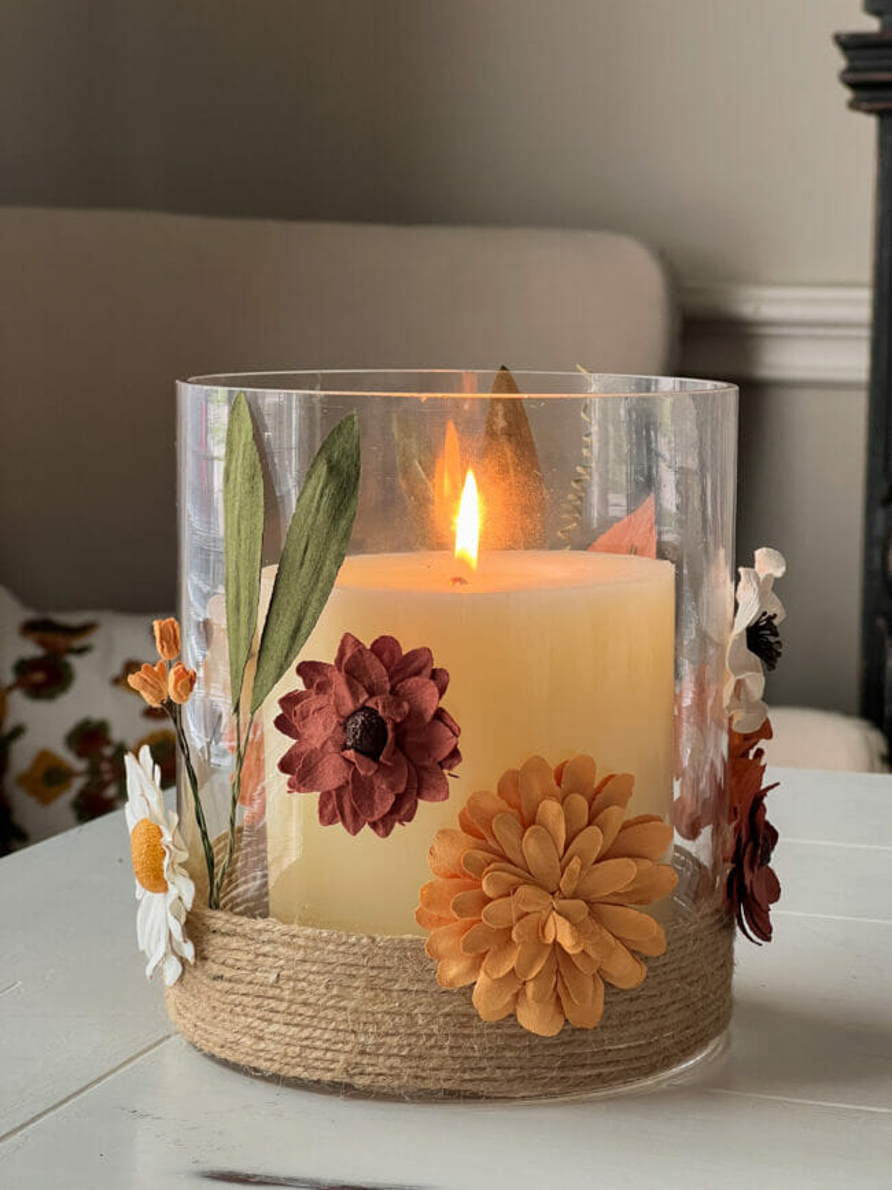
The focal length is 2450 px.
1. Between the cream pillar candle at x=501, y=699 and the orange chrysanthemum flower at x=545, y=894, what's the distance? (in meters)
0.052
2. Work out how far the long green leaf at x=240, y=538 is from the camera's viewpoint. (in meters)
0.672
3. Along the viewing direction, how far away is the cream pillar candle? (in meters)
0.647
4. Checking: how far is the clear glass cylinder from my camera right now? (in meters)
0.645
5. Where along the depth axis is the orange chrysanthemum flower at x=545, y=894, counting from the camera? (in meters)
0.642
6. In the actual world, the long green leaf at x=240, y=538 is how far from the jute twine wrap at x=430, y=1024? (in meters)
0.141
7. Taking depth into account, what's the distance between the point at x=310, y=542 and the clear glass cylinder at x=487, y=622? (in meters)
0.052
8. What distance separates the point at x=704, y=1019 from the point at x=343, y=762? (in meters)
0.134
